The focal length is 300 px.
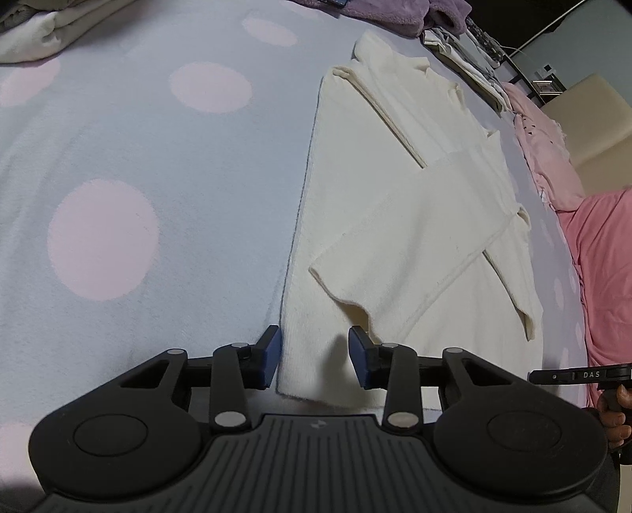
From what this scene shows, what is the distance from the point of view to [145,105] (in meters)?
0.170

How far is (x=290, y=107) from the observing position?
0.776ft

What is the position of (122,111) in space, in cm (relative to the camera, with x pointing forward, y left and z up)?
(16.0, 14.0, 11.5)

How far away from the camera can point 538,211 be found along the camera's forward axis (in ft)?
1.694

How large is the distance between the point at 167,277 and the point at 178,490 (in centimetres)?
13.0

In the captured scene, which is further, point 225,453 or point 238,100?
point 238,100

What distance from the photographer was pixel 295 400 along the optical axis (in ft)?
0.533

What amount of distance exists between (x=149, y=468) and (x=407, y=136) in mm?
357

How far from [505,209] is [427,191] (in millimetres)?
207

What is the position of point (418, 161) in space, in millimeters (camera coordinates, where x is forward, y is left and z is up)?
(304, -114, 122)

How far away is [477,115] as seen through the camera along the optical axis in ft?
1.669

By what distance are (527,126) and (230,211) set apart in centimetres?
92.4

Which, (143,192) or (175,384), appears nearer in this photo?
(175,384)

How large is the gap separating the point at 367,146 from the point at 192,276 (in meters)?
0.202

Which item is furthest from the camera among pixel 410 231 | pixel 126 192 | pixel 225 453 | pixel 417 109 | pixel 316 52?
pixel 417 109

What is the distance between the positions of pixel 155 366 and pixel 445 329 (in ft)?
0.718

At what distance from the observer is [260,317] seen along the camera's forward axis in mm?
170

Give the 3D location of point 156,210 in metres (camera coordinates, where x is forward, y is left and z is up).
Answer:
(0.157, 0.095, 0.036)

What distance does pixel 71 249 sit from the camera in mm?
125

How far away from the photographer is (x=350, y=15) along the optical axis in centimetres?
40.4

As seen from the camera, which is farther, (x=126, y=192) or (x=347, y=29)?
(x=347, y=29)

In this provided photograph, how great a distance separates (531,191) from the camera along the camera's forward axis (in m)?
0.533

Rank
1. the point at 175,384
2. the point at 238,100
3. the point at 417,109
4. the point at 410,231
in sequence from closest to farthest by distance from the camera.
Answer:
the point at 175,384 → the point at 238,100 → the point at 410,231 → the point at 417,109
